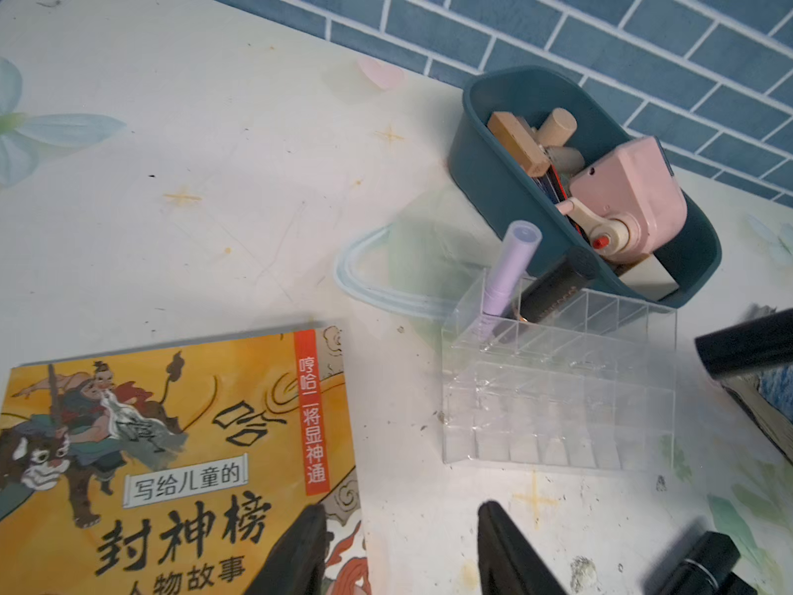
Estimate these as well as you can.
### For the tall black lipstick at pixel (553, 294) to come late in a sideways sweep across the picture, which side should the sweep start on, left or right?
Left

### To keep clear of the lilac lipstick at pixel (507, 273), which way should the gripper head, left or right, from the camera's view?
Left

